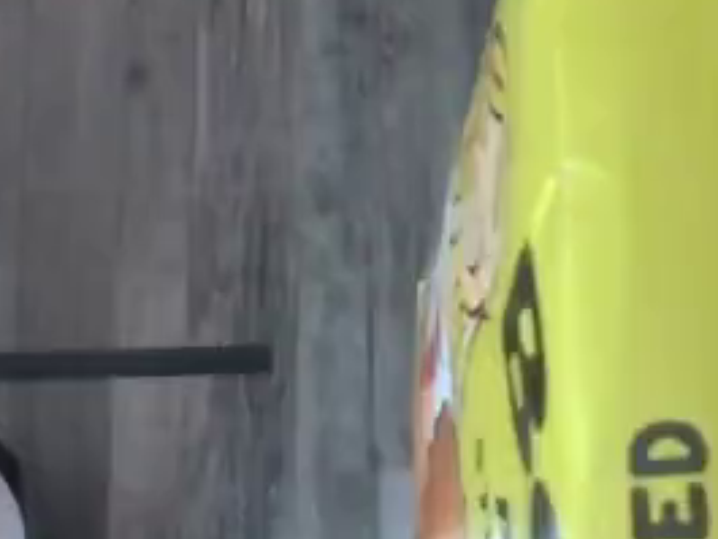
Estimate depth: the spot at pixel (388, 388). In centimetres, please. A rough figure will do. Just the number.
106

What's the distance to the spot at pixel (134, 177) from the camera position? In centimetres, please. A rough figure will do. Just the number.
110

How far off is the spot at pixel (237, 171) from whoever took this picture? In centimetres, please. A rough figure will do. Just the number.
110

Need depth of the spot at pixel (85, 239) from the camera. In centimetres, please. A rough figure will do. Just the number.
109

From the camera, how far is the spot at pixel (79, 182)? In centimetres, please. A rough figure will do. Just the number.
110

